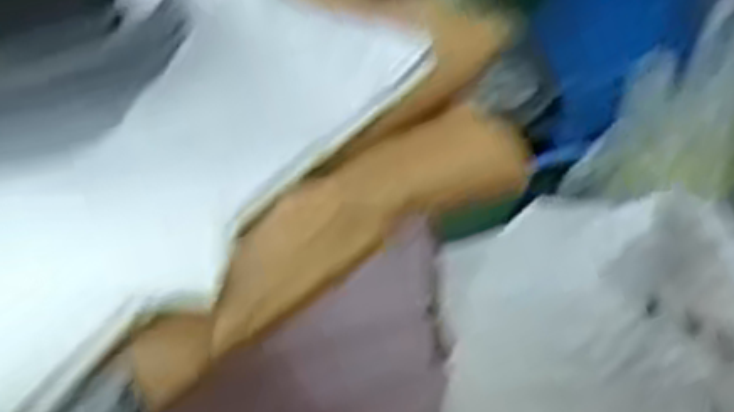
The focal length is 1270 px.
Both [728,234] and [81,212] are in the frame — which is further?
[728,234]

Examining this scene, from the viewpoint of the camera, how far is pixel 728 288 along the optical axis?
4.155 ft

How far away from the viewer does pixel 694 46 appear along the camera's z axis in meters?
1.600

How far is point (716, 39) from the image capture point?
1.572 m

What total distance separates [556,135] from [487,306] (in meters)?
0.871

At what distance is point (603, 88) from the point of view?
1.888 m

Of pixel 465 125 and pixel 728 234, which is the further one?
pixel 728 234

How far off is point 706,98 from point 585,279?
1.665ft

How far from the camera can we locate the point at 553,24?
1.966 meters

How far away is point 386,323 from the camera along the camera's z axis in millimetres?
599

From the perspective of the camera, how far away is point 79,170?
55.5cm

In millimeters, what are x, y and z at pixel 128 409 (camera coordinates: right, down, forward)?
(-73, 63, 386)

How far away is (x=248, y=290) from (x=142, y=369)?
0.054 m

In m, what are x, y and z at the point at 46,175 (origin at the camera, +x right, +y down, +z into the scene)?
(-0.141, -0.013, 0.550)

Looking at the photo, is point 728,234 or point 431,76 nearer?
point 431,76

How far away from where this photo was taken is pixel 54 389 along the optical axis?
1.536ft

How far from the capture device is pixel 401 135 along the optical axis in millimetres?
601

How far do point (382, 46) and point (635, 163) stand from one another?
1119 millimetres

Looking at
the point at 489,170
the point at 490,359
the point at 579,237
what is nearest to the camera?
the point at 489,170

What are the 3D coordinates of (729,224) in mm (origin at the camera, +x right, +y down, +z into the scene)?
(359, 19, 1298)

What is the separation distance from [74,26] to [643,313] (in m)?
0.748

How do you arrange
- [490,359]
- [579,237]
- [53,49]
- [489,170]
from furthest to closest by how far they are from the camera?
[579,237]
[490,359]
[489,170]
[53,49]

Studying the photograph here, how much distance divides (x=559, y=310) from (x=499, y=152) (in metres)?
0.548
